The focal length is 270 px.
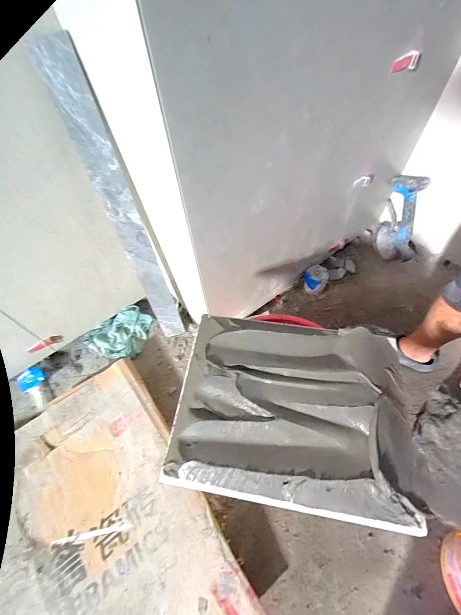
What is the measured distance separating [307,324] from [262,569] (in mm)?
562

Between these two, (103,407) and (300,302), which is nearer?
(103,407)

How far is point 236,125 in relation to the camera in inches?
17.54

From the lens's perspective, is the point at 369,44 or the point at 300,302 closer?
the point at 369,44

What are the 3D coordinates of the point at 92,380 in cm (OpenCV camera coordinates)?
(-40.4, 21.4, 80.0)

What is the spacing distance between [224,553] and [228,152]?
79.1cm

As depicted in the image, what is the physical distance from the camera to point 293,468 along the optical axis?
39.2 cm

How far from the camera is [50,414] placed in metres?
0.745

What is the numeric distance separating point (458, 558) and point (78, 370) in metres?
1.055

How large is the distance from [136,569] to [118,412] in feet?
1.085

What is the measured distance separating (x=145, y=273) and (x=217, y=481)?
1.764 ft

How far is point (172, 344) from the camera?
36.27 inches

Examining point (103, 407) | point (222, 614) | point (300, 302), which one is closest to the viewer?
point (222, 614)

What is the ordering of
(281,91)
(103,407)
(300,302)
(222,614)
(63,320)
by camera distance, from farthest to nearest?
(300,302)
(63,320)
(103,407)
(222,614)
(281,91)

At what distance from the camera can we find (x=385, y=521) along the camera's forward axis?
37.2cm

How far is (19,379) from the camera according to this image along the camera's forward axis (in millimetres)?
806

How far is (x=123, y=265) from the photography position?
867mm

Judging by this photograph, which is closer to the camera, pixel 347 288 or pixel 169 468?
pixel 169 468

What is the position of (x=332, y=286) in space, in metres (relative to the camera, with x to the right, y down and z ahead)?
(0.385, -0.080, 1.033)

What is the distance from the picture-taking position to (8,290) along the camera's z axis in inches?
26.33

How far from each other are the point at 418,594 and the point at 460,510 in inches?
16.20

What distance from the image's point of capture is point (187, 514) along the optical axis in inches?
24.03

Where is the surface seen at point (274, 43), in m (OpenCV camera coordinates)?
(0.064, -0.379, 0.394)
